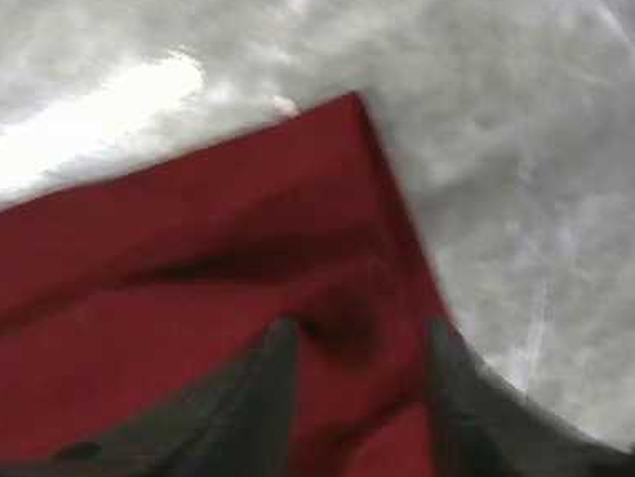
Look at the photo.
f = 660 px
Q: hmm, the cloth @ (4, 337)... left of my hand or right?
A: left
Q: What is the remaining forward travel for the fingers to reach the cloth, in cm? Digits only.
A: 3.1
